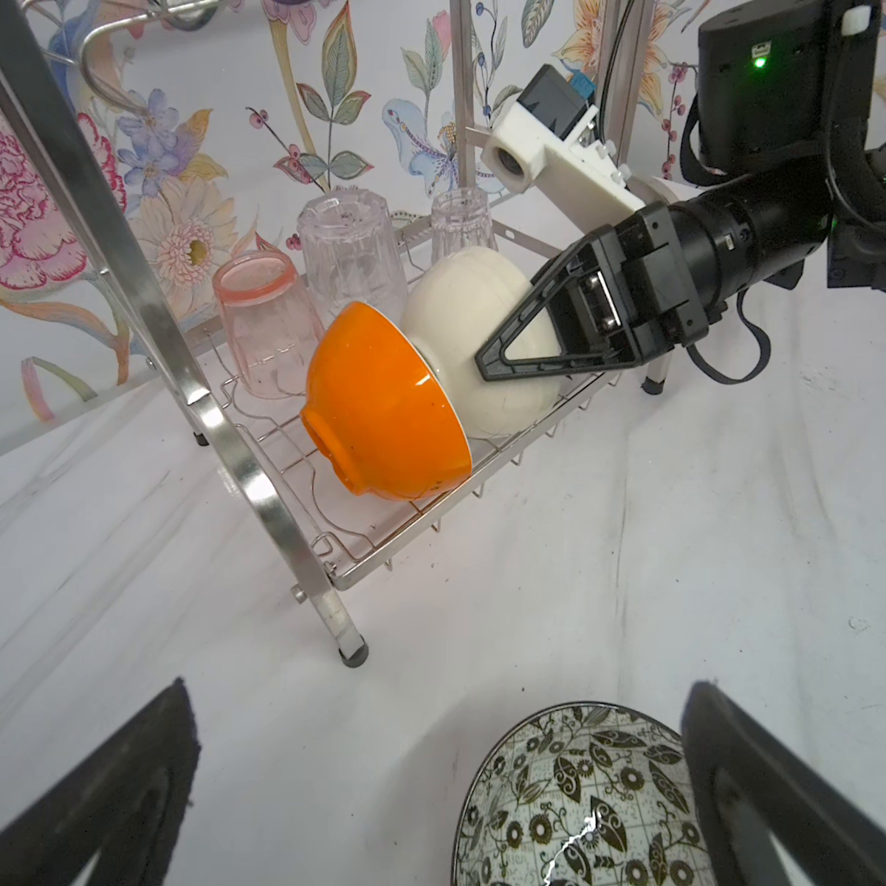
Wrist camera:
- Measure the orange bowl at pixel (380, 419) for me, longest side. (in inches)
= 3.8
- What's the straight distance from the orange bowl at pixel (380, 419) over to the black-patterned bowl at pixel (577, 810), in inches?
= 7.6
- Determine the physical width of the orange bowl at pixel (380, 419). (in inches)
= 2.6
